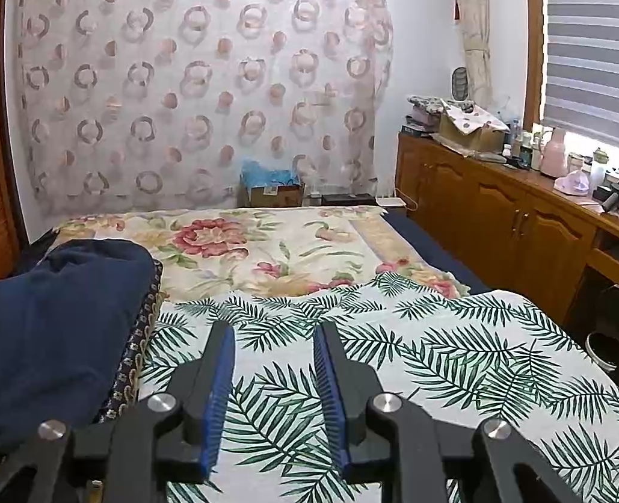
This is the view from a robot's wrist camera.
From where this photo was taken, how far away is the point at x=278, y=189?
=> 196.4 centimetres, roughly.
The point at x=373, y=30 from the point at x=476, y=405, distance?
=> It's about 217.8 centimetres.
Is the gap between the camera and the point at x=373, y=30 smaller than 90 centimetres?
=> No
